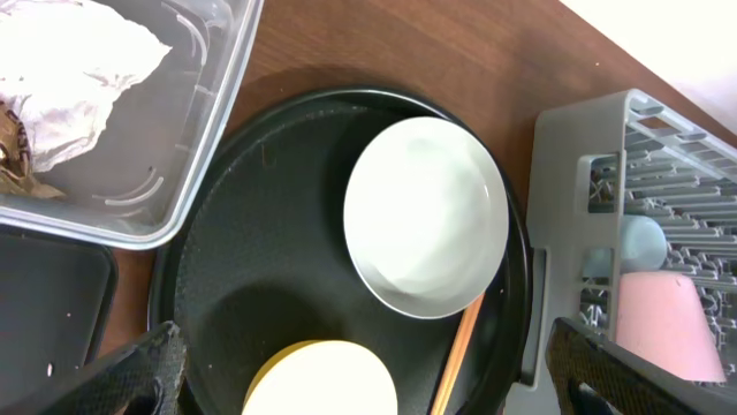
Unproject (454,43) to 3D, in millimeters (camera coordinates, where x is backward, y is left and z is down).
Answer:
(-407, -92, -180)

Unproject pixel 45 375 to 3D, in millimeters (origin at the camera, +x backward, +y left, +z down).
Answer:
(-230, 202, 103)

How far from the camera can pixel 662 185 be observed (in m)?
0.500

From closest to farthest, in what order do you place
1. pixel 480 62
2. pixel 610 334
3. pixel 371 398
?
pixel 371 398, pixel 610 334, pixel 480 62

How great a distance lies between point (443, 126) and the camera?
0.364 m

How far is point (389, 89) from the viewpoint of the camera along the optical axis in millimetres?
344

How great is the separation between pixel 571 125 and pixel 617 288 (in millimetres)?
187

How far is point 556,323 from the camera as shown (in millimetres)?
93

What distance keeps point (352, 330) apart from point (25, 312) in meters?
0.225

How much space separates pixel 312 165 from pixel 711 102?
72.7cm

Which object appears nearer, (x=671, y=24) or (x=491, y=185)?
(x=491, y=185)

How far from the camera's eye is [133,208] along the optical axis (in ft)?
0.832

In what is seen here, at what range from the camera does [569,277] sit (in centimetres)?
38.0

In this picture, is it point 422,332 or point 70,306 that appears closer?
point 70,306

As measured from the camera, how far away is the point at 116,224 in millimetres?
237

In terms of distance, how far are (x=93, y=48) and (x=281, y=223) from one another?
167mm

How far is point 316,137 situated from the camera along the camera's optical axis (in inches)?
12.75

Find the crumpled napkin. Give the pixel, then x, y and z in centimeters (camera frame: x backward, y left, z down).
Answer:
(69, 58), at (-22.0, 17.9, -8.9)
